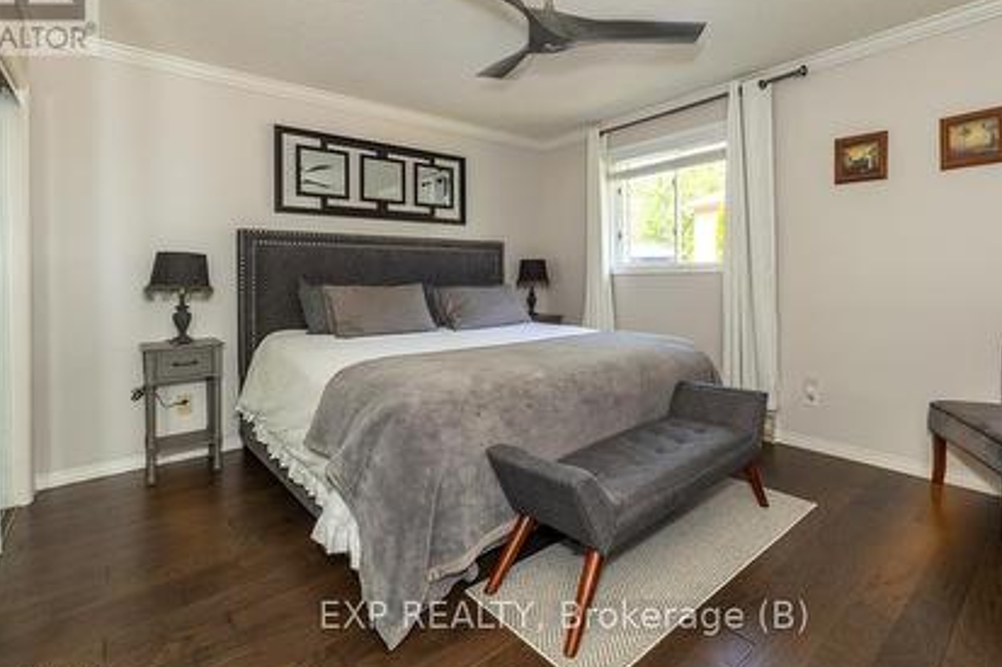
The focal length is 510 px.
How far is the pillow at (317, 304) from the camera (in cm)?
327.0
